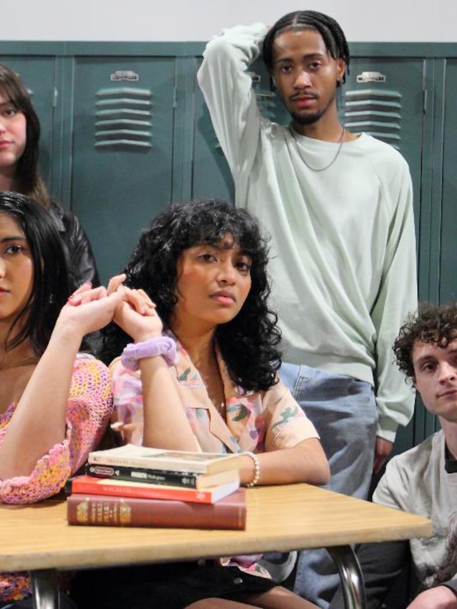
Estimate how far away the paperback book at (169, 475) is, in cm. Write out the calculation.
Endpoints: (84, 472), (238, 479)
Real span: about 25.6 cm
Span in pixels = sqrt((238 - 84)^2 + (479 - 472)^2) = 154 px
Focal length: about 950 px
Depth = focal length * real span / span in pixels = 950 * 25.6 / 154 = 157.9 cm
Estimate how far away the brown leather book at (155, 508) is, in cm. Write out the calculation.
Endpoints: (67, 511), (246, 511)
Real span: about 28.9 cm
Span in pixels = 246 - 67 = 179 px
Depth = focal length * real span / span in pixels = 950 * 28.9 / 179 = 153.4 cm
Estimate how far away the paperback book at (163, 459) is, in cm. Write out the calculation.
Endpoints: (90, 453), (239, 465)
Real span: about 25.3 cm
Span in pixels = sqrt((239 - 90)^2 + (465 - 453)^2) = 149 px
Depth = focal length * real span / span in pixels = 950 * 25.3 / 149 = 161.3 cm
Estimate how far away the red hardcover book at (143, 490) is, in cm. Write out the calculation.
Endpoints: (66, 486), (237, 491)
Real span: about 28.0 cm
Span in pixels = sqrt((237 - 66)^2 + (491 - 486)^2) = 171 px
Depth = focal length * real span / span in pixels = 950 * 28.0 / 171 = 155.6 cm
